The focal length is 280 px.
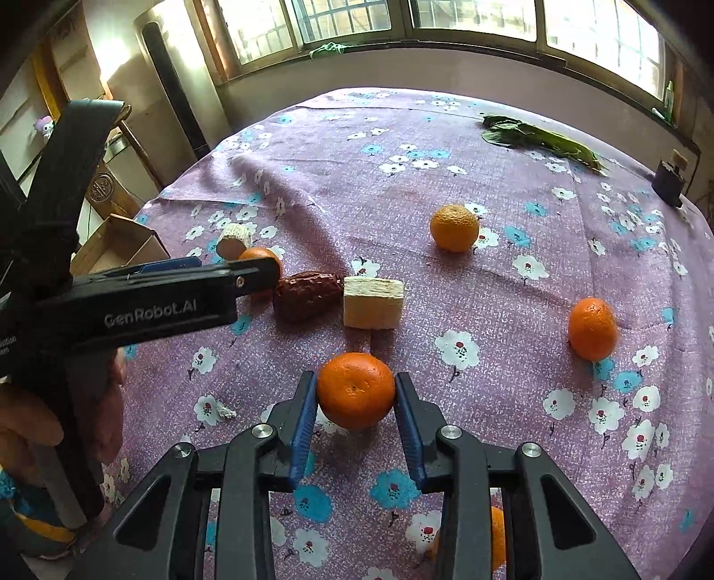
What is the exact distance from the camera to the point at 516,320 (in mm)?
143

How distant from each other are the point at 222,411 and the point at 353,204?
0.19 meters

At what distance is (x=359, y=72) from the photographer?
3.106ft

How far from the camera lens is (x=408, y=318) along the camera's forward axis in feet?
0.52

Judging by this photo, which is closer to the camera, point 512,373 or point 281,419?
point 281,419

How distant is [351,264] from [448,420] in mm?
111

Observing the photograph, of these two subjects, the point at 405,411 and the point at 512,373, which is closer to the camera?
the point at 405,411

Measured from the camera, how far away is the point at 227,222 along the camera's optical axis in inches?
10.15

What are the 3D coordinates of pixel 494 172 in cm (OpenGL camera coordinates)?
(14.5, 13.9, -23.0)

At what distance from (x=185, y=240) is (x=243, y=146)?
0.24m

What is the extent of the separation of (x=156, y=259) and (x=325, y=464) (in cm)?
25.7

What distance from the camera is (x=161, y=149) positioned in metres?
1.42

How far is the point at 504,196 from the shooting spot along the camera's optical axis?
0.676 feet

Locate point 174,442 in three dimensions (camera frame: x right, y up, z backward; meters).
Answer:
(-0.114, -0.087, -0.133)

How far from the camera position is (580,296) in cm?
14.1

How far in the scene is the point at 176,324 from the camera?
0.279 feet

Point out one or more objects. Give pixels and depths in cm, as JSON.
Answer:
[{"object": "purple flowered cloth", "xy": [491, 277], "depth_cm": 16.3}]

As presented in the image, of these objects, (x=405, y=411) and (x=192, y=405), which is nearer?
(x=405, y=411)
